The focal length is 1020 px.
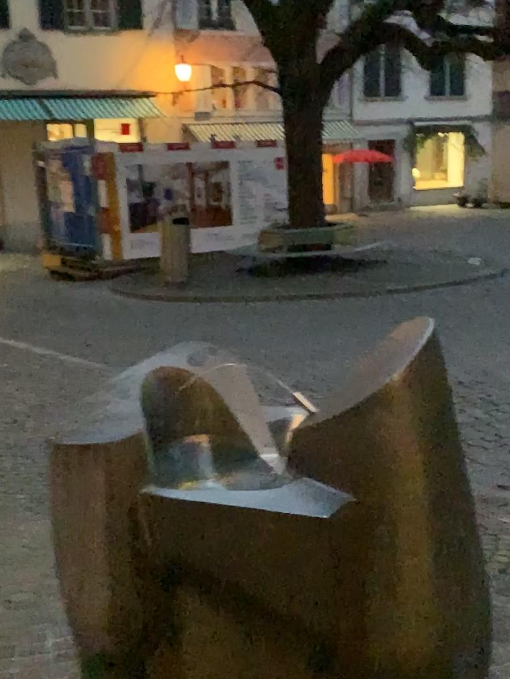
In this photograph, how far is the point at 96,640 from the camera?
9.08 feet

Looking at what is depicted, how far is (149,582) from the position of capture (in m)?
2.75

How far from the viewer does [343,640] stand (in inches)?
101

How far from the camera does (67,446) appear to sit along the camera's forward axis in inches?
107

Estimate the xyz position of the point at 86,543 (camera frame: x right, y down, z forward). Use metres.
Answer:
(-0.45, 0.55, 2.70)

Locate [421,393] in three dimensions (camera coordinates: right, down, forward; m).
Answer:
(0.42, 0.14, 2.58)

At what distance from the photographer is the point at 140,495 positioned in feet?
8.85

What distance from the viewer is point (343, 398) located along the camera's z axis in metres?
2.68

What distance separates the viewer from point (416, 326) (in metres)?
2.58

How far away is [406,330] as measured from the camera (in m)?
2.57

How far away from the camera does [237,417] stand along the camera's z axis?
123 inches

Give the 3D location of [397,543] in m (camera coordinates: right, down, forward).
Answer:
(0.35, 0.51, 2.50)
